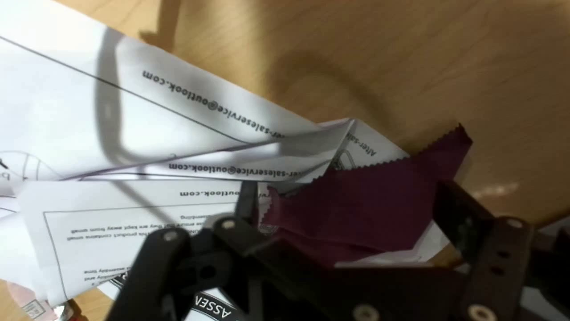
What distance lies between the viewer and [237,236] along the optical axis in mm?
108

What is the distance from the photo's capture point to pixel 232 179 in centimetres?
20.7

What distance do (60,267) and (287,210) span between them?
16.2 centimetres

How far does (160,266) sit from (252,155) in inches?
4.52

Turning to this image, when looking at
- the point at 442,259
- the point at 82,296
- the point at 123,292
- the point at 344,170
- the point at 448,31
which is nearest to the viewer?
the point at 123,292

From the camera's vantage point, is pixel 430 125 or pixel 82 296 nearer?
pixel 430 125

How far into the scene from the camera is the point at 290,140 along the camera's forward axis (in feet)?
0.66

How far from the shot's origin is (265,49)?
18.5cm

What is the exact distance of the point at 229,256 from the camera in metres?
0.11

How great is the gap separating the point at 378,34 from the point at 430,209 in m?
0.12

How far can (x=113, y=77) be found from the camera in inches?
7.45

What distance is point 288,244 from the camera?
0.316ft

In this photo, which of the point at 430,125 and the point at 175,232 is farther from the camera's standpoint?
the point at 430,125

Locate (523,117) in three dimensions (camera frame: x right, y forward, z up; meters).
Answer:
(0.141, 0.194, 0.026)

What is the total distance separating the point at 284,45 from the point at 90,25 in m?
0.11

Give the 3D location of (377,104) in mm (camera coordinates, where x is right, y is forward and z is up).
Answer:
(54, 195, 34)

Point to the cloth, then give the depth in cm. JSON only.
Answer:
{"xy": [378, 205], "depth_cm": 21.4}

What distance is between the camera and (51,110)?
0.645 ft
